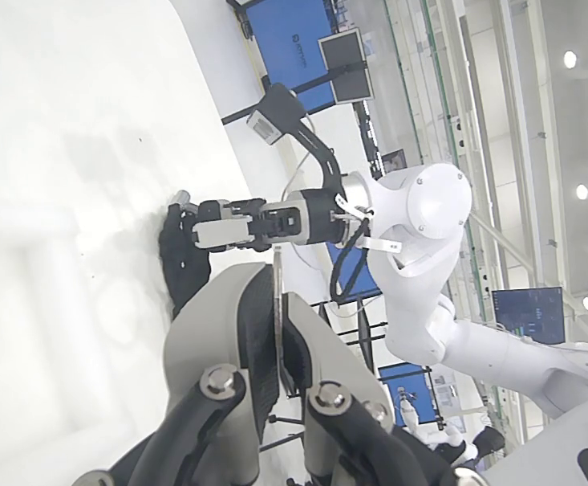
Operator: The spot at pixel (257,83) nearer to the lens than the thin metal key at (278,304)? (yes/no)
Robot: no
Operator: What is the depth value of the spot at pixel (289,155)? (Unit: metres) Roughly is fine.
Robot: 4.54 m
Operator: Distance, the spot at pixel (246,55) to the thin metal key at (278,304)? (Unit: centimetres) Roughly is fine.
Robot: 465 cm
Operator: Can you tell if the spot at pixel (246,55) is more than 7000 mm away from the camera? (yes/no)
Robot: no
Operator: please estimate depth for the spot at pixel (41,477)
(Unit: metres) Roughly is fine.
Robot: 0.21 m
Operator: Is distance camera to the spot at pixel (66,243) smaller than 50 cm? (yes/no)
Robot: yes
